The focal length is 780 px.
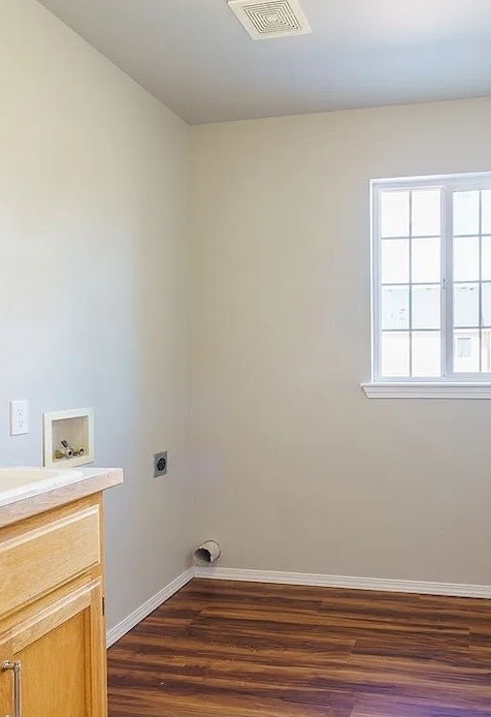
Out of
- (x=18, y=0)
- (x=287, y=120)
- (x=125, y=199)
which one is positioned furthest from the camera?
(x=287, y=120)

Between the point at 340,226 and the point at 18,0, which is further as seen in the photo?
the point at 340,226

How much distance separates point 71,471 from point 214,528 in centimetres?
257

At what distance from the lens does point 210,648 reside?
3.25 metres

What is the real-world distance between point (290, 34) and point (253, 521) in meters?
2.46

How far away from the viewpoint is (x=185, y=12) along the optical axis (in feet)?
9.71

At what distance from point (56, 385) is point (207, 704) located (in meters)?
1.29

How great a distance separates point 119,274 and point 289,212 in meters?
1.16

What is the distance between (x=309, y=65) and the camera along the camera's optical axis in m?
3.49

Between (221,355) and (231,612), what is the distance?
1.38 metres

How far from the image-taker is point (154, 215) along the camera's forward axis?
3.89 m

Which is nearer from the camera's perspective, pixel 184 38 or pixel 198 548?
pixel 184 38

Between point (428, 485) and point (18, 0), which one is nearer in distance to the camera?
point (18, 0)

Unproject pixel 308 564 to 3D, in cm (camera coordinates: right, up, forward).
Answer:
(35, -113, 419)

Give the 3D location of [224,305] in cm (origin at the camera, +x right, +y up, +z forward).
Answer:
(-12, 29, 432)

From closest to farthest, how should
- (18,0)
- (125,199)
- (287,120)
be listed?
(18,0) → (125,199) → (287,120)

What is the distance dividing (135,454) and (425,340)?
1.63 m

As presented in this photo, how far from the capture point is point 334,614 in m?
3.67

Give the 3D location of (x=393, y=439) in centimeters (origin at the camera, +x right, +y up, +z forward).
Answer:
(78, -43, 406)

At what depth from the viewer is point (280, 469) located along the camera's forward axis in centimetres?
423

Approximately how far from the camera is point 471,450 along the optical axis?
12.9ft

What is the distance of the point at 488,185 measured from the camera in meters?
4.01

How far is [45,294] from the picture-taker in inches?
114
